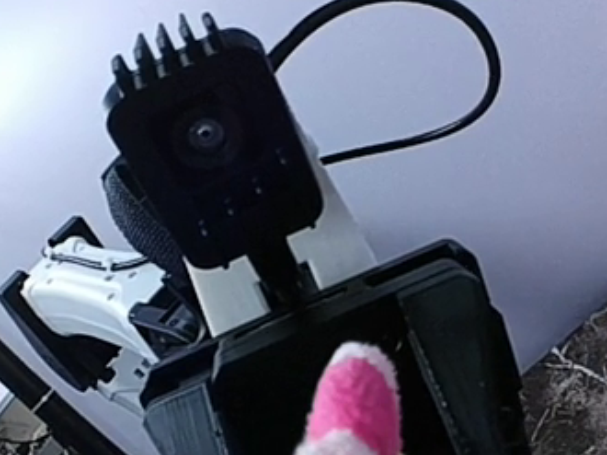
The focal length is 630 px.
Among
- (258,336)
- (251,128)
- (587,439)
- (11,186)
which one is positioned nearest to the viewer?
(251,128)

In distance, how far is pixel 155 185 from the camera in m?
0.140

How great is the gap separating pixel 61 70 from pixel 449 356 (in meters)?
0.638

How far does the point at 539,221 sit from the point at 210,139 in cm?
58.7

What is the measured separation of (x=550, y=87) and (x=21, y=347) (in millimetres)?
699

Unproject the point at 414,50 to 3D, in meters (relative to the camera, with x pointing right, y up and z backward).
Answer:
(0.112, 0.185, -0.631)

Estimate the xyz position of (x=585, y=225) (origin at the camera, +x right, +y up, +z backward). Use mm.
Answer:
(311, 8, -649)

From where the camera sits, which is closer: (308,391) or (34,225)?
(308,391)

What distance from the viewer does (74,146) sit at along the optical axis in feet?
2.210

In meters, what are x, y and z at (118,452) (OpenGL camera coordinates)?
(-0.247, -0.286, -0.764)

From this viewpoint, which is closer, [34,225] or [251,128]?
[251,128]

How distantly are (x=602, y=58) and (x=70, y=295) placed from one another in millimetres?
571

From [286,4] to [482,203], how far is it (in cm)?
29.5

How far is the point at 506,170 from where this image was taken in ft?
2.122

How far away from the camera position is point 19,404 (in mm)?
864

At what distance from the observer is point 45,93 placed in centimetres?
66.3

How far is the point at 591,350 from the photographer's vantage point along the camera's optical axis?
59.7cm

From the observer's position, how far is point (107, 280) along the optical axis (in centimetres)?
41.2

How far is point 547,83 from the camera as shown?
62.6cm

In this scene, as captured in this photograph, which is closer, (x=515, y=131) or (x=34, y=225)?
(x=515, y=131)

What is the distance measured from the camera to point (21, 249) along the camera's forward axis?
705 millimetres

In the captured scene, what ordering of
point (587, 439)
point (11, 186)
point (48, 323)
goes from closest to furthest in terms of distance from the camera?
1. point (48, 323)
2. point (587, 439)
3. point (11, 186)

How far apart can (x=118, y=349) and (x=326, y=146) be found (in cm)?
30.1
